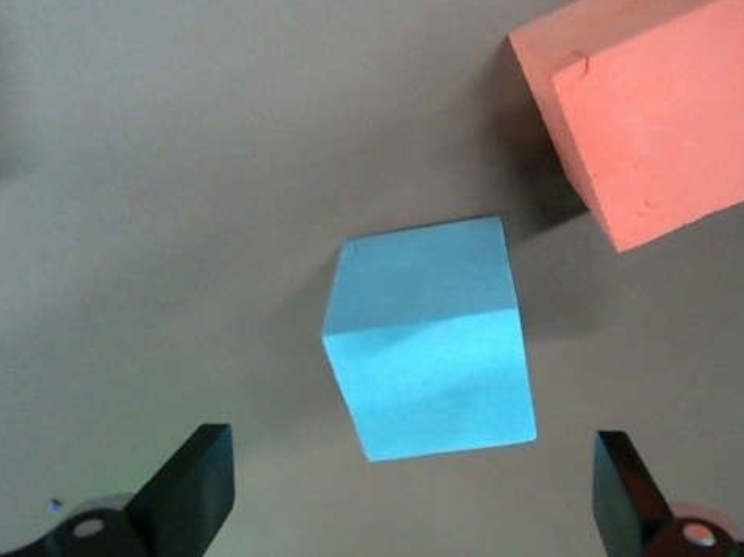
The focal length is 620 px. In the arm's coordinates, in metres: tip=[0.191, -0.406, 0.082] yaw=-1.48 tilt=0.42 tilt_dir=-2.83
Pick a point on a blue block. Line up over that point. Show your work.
Blue block: at (421, 339)
Going straight down, the gripper lands at: (409, 373)
Offset right in the picture ≈ 0.004 m
Offset up in the picture ≈ 0.014 m
Picture right, in the arm's axes = (cos(yaw), sin(yaw)) = (cos(-1.48), sin(-1.48)) = (0.091, -0.996)
Picture up, in the arm's axes = (-sin(yaw), cos(yaw)) = (0.996, 0.091)
Move = offset right * picture right + offset up * picture up = 0.004 * (0.091, -0.996) + 0.014 * (0.996, 0.091) = (0.014, -0.003) m
Target = tip + move = (0.191, -0.406) + (0.014, -0.003) = (0.205, -0.409) m
Distance to move = sqrt(0.014^2 + (-0.003)^2) = 0.014 m
Lined up before the move (within 0.02 m)? 0.014 < 0.02, so yes
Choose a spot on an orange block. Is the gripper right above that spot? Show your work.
Orange block: at (664, 78)
Going straight down, the gripper lands at: (409, 373)
Offset right in the picture ≈ 0.070 m
Offset up in the picture ≈ 0.092 m
Picture right, in the arm's axes = (cos(yaw), sin(yaw)) = (cos(-1.48), sin(-1.48)) = (0.091, -0.996)
Picture up, in the arm's axes = (-sin(yaw), cos(yaw)) = (0.996, 0.091)
Move = offset right * picture right + offset up * picture up = 0.070 * (0.091, -0.996) + 0.092 * (0.996, 0.091) = (0.098, -0.061) m
Target = tip + move = (0.191, -0.406) + (0.098, -0.061) = (0.289, -0.467) m
Distance to move = sqrt(0.098^2 + (-0.061)^2) = 0.115 m
Lined up (within 0.02 m)? 0.115 >= 0.02, so no
